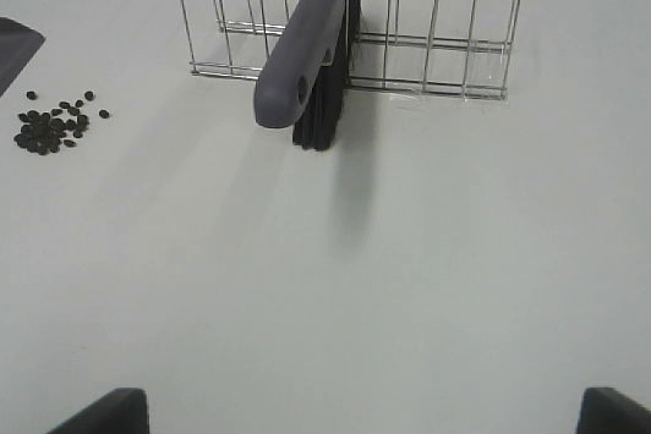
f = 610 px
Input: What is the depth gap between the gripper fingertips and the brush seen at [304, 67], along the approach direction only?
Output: 28.7 cm
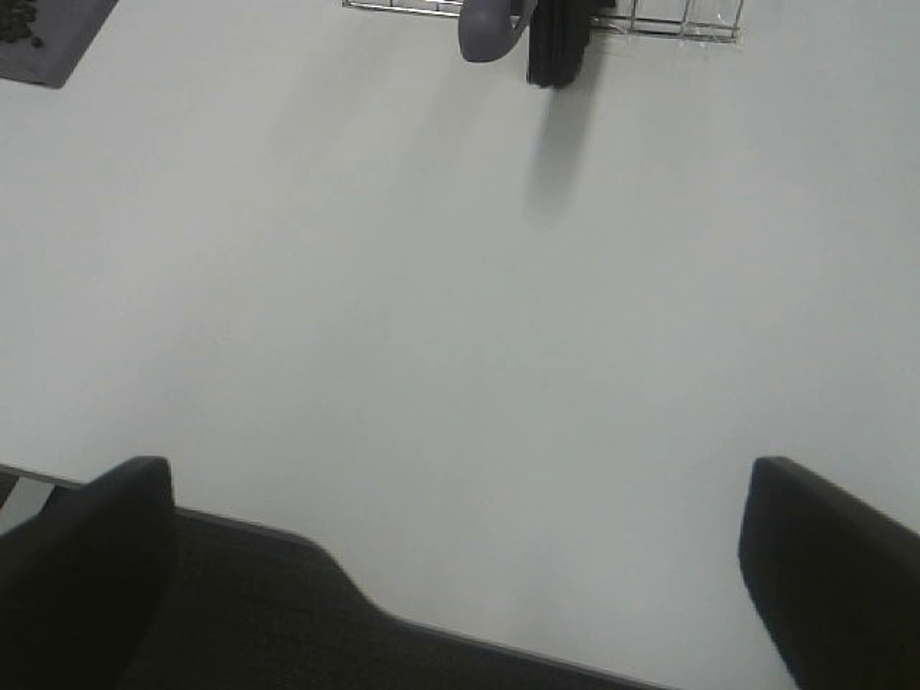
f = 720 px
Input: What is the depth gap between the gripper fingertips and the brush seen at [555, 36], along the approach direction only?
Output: 41.6 cm
